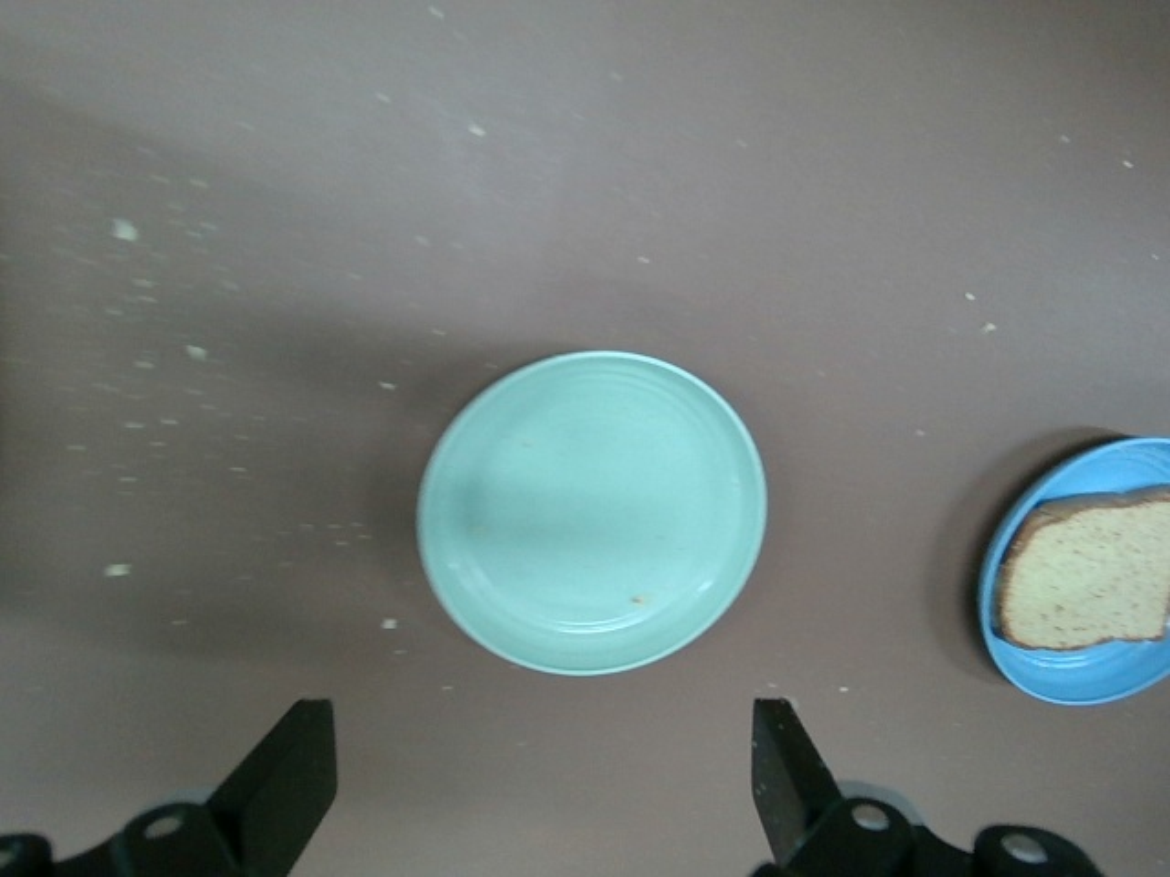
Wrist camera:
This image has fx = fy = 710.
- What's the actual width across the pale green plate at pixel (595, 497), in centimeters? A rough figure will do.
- It's about 20 centimeters across.
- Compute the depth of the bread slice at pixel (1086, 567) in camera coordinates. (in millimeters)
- About 474 millimeters.
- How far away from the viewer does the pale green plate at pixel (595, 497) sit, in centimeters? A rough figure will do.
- 42 centimeters from the camera.
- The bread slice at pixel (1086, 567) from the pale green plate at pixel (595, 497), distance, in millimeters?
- Roughly 340 millimeters in a straight line.
